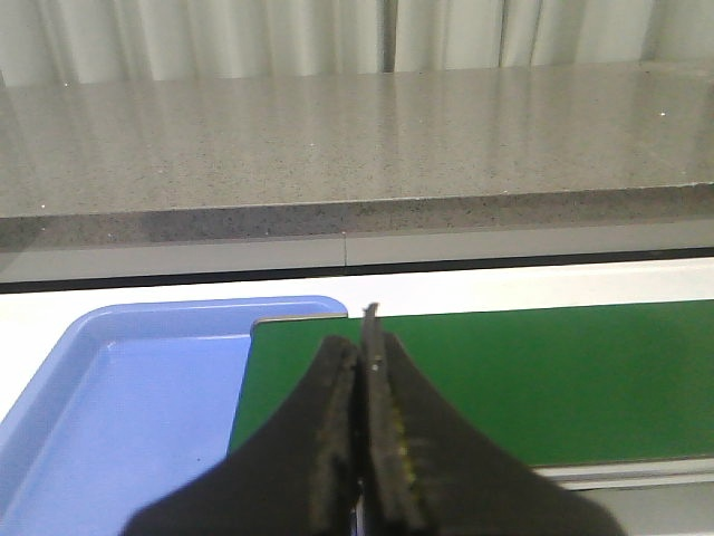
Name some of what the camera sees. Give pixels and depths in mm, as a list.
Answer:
- blue tray [124,391]: 481 mm

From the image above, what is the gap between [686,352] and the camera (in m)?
0.397

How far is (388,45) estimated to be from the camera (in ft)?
3.443

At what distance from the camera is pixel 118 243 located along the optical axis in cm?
60.5

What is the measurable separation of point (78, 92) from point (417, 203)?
76.9 cm

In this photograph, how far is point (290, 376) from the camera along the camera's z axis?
39.4 centimetres

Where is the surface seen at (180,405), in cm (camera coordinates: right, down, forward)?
(-14.9, 13.4, 46.5)

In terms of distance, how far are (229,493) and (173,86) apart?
3.588 ft

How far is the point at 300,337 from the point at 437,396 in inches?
13.89

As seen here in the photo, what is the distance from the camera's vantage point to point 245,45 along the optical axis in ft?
3.413

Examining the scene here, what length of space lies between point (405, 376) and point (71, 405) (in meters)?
0.465

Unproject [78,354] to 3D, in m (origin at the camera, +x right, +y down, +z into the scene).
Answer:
(-0.251, 0.098, 0.499)

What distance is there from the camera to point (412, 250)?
62.9 cm

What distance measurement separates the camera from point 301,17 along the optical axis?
1.014 metres

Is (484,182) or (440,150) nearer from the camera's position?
(484,182)

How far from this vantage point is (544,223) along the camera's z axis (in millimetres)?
616

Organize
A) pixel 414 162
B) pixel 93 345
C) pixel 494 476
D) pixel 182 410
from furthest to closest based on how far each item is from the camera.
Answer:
pixel 414 162 > pixel 93 345 > pixel 182 410 > pixel 494 476

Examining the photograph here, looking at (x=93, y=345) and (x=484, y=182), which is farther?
(x=484, y=182)
